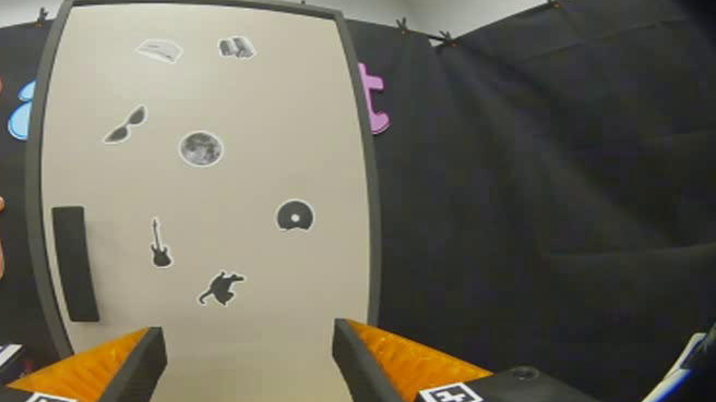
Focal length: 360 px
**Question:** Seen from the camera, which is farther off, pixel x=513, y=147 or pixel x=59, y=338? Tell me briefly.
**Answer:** Pixel x=513, y=147 is more distant.

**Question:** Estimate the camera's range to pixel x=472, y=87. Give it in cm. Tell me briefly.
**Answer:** Its depth is about 124.5 centimetres.

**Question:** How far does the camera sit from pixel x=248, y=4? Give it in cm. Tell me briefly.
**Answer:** 40.3 centimetres.

